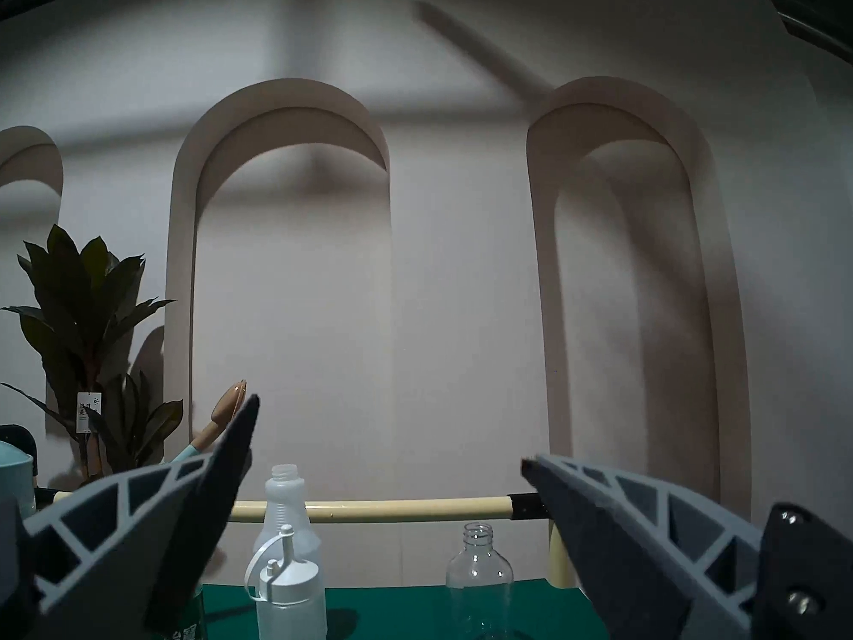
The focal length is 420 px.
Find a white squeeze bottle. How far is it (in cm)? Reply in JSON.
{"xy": [288, 597], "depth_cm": 29.8}
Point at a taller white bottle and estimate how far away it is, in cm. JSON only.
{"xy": [284, 491], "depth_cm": 41.2}
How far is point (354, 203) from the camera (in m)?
1.64
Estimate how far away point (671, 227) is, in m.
1.62
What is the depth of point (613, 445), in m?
1.53
